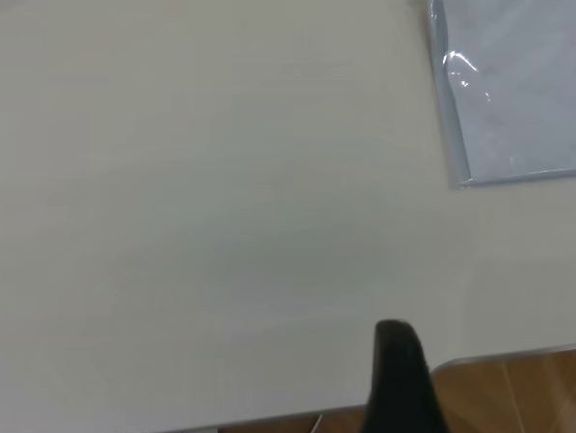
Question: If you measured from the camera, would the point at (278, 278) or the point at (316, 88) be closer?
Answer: The point at (278, 278)

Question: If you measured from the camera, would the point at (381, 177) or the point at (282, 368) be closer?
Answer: The point at (282, 368)

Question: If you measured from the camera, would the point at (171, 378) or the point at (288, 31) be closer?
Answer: The point at (171, 378)

